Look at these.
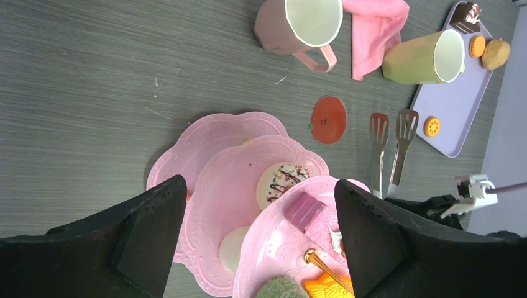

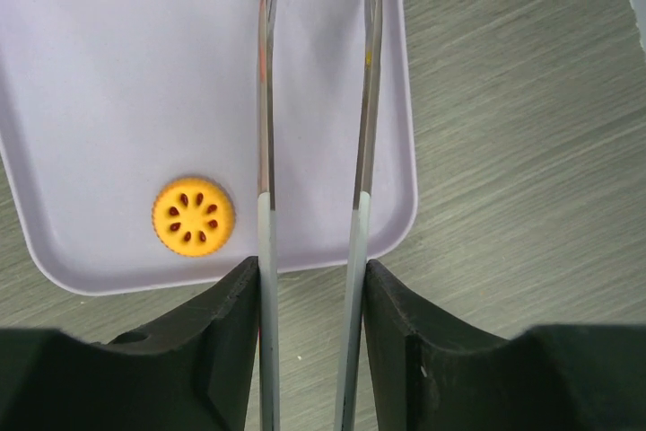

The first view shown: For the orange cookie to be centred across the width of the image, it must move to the left.
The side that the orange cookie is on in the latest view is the left.
